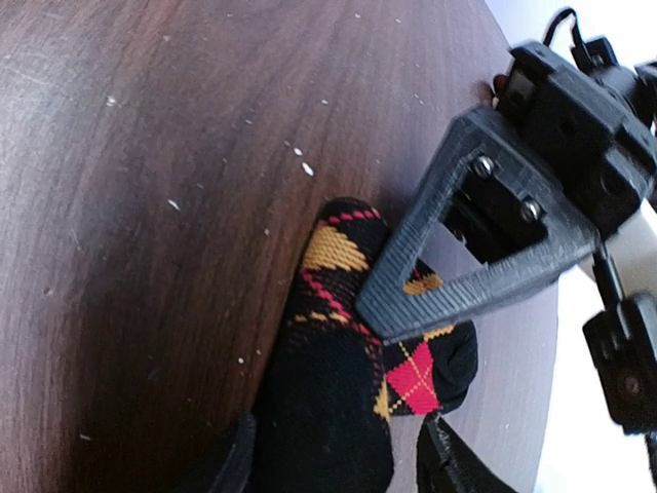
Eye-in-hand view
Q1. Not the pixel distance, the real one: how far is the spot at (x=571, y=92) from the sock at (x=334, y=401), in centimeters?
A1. 11.2 cm

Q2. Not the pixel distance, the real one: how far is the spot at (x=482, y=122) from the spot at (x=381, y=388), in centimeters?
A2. 9.2 cm

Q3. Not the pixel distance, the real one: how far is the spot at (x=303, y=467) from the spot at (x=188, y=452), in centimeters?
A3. 3.5 cm

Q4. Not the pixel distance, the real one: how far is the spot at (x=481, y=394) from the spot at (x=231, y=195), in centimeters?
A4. 22.4 cm

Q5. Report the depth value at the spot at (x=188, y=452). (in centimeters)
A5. 7.9 cm

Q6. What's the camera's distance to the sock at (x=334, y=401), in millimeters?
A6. 79 mm

